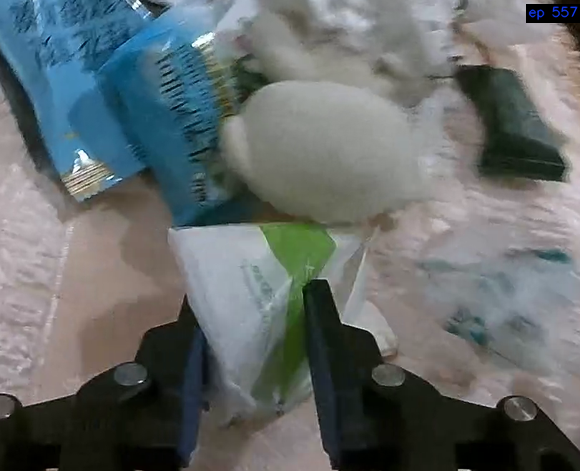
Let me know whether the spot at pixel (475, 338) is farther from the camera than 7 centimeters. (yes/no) yes
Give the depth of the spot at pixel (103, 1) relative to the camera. approx. 13.7 centimeters
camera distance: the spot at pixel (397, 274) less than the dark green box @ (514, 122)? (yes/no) yes
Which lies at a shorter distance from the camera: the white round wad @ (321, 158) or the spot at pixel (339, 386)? the spot at pixel (339, 386)
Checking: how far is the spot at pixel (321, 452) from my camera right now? approx. 12.9 centimeters
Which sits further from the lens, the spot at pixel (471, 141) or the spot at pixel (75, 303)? the spot at pixel (471, 141)
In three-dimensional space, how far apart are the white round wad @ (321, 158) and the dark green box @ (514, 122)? approx. 13.4 centimeters
